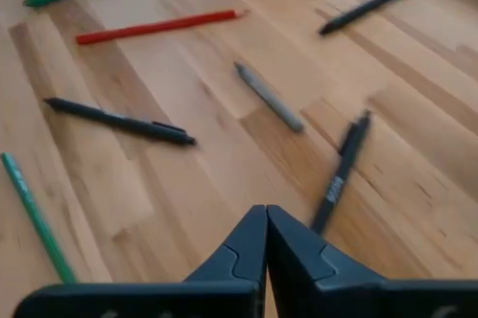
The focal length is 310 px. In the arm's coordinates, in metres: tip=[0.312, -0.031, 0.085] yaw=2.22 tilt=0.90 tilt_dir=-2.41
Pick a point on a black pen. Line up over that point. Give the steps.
Black pen: pixel (340, 173)
Spot straight below the gripper: (272, 271)
Error right in the image ≈ 0.050 m
Error up in the image ≈ 0.064 m
Image right, in the arm's axes = (cos(yaw), sin(yaw)) = (cos(2.22), sin(2.22)) = (-0.605, 0.797)
Image up, in the arm's axes = (-sin(yaw), cos(yaw)) = (-0.797, -0.605)
Move = error right × image right + error up × image up = 0.050 × (-0.605, 0.797) + 0.064 × (-0.797, -0.605) = (-0.081, 0.001) m
Goal = tip + move = (0.312, -0.031) + (-0.081, 0.001) = (0.231, -0.030) m
Distance to move = √((-0.081)² + 0.001²) = 0.081 m
Already lined up (within 0.02 m)? 0.081 ≥ 0.02, so no
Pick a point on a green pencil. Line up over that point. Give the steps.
Green pencil: pixel (35, 216)
Spot straight below the gripper: (272, 271)
Error right in the image ≈ -0.163 m
Error up in the image ≈ 0.038 m
Image right, in the arm's axes = (cos(yaw), sin(yaw)) = (cos(2.22), sin(2.22)) = (-0.605, 0.797)
Image up, in the arm's axes = (-sin(yaw), cos(yaw)) = (-0.797, -0.605)
Move = error right × image right + error up × image up = -0.163 × (-0.605, 0.797) + 0.038 × (-0.797, -0.605) = (0.068, -0.153) m
Goal = tip + move = (0.312, -0.031) + (0.068, -0.153) = (0.380, -0.184) m
Distance to move = √(0.068² + (-0.153)²) = 0.167 m
Already lined up (within 0.02 m)? 0.167 ≥ 0.02, so no
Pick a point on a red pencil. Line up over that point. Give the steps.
Red pencil: pixel (159, 27)
Spot straight below the gripper: (272, 271)
Error right in the image ≈ -0.099 m
Error up in the image ≈ 0.232 m
Image right, in the arm's axes = (cos(yaw), sin(yaw)) = (cos(2.22), sin(2.22)) = (-0.605, 0.797)
Image up, in the arm's axes = (-sin(yaw), cos(yaw)) = (-0.797, -0.605)
Move = error right × image right + error up × image up = -0.099 × (-0.605, 0.797) + 0.232 × (-0.797, -0.605) = (-0.125, -0.219) m
Goal = tip + move = (0.312, -0.031) + (-0.125, -0.219) = (0.187, -0.250) m
Distance to move = √((-0.125)² + (-0.219)²) = 0.252 m
Already lined up (within 0.02 m)? 0.252 ≥ 0.02, so no
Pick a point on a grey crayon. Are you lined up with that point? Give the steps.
Grey crayon: pixel (269, 97)
Spot straight below the gripper: (272, 271)
Error right in the image ≈ 0.004 m
Error up in the image ≈ 0.136 m
Image right, in the arm's axes = (cos(yaw), sin(yaw)) = (cos(2.22), sin(2.22)) = (-0.605, 0.797)
Image up, in the arm's axes = (-sin(yaw), cos(yaw)) = (-0.797, -0.605)
Move = error right × image right + error up × image up = 0.004 × (-0.605, 0.797) + 0.136 × (-0.797, -0.605) = (-0.111, -0.079) m
Goal = tip + move = (0.312, -0.031) + (-0.111, -0.079) = (0.201, -0.110) m
Distance to move = √((-0.111)² + (-0.079)²) = 0.136 m
Lined up (within 0.02 m)? 0.136 ≥ 0.02, so no
